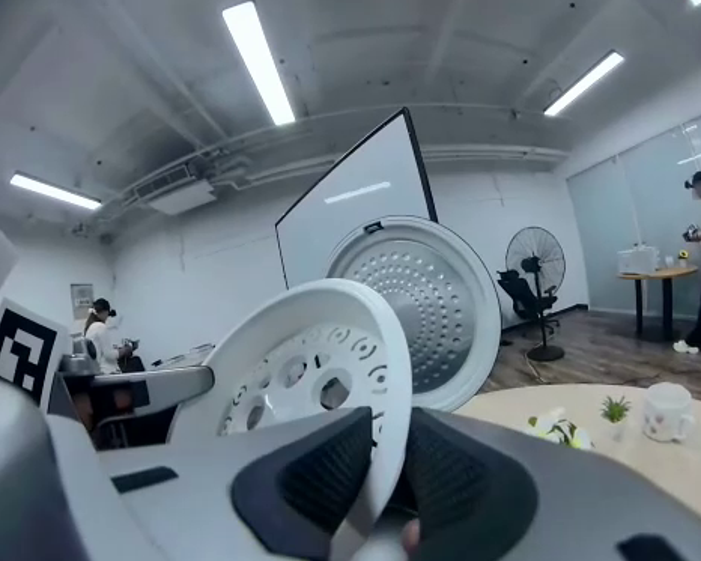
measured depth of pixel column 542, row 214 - 2.9 meters.
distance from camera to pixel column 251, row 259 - 3.2 meters.
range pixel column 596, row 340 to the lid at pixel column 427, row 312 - 3.1 meters.
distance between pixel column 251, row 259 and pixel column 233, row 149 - 1.5 meters.
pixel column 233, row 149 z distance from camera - 2.7 meters.
